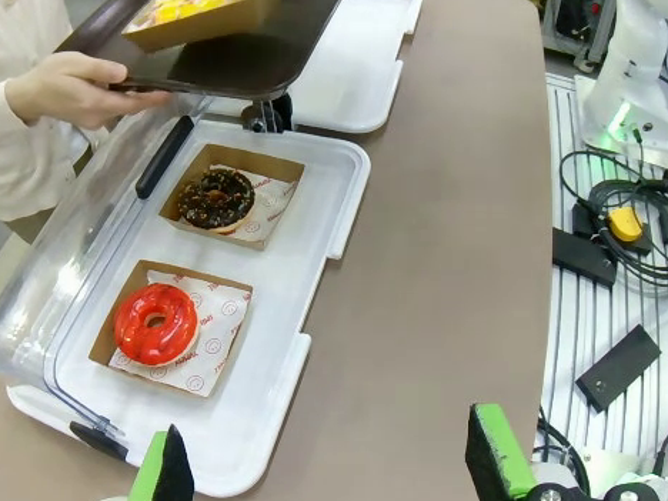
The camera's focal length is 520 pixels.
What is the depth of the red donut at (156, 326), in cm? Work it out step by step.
Physical size ≈ 8.9 cm
Edge pixels: (114, 325), (197, 325)
Size in the image = 197 - 114 = 83 px
Depth = focal length * physical size / size in the image = 520 * 8.9 / 83 = 55.8 cm
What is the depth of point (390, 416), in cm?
49.0
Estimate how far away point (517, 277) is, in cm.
55.9
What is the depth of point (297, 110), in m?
0.71
